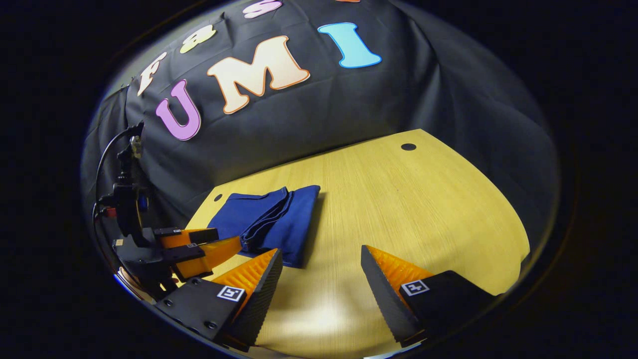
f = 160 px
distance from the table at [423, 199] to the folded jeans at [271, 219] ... 37.1 centimeters.
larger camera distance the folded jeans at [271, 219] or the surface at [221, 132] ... The surface at [221, 132].
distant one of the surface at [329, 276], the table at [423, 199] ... The table at [423, 199].
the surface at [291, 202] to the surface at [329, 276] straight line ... 22.8 centimeters.
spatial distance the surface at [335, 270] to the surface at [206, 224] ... 56.3 centimeters.
